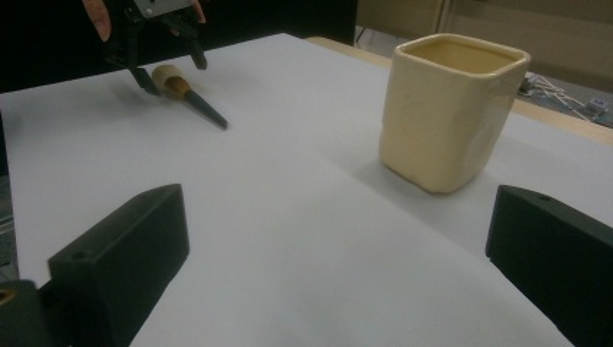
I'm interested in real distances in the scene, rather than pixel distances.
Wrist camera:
I want to know how far pixel (195, 168) is from pixel (135, 112). Answer: approximately 16.2 centimeters
depth from camera for pixel (135, 112) Answer: approximately 40.0 centimeters
Which of pixel (195, 168) and pixel (304, 223) is at the greater distance from the camera? Answer: pixel (195, 168)
